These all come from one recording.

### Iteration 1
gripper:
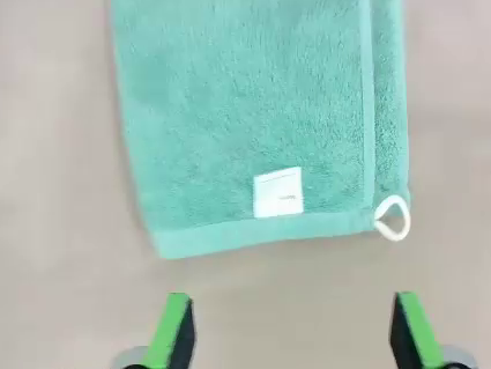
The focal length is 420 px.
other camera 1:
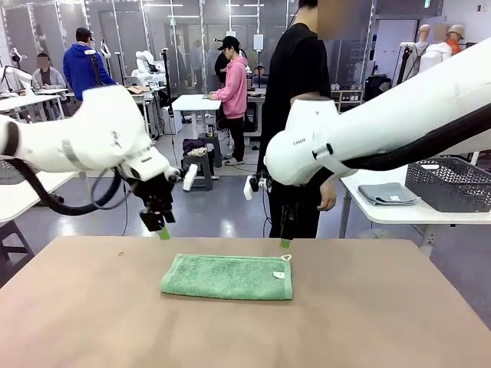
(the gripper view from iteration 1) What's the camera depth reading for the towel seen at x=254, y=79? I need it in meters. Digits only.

0.257

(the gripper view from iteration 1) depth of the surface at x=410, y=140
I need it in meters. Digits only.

0.273


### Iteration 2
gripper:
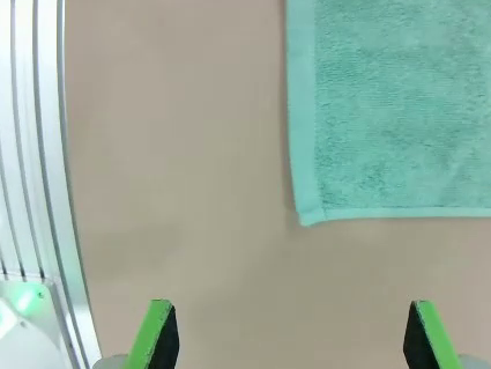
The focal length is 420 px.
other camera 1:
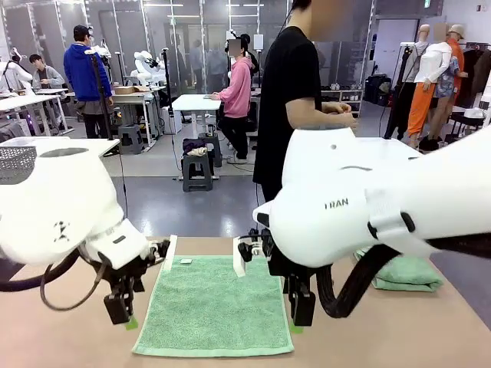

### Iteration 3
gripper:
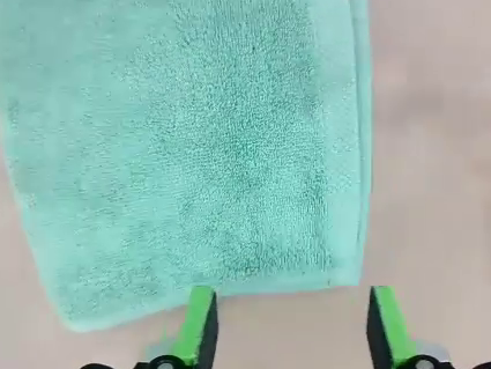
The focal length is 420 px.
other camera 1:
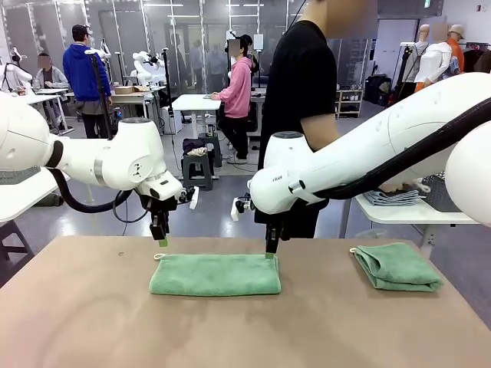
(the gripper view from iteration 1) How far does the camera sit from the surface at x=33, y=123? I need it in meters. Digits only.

0.261

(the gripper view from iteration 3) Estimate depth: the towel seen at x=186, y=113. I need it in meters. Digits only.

0.186

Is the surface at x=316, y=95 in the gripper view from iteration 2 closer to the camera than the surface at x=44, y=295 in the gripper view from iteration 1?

yes

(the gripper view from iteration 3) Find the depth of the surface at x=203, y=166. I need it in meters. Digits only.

0.194

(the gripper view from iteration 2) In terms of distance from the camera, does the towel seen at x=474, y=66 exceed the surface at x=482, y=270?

no

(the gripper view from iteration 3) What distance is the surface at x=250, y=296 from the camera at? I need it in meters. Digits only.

0.218

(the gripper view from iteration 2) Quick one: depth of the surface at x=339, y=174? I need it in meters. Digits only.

0.263

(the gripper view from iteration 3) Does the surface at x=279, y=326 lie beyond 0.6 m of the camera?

no

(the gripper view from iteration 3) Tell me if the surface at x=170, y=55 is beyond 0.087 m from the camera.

yes

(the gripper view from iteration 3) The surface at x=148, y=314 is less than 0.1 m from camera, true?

no

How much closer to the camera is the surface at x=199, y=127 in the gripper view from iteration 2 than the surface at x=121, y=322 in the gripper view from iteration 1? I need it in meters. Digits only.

0.045

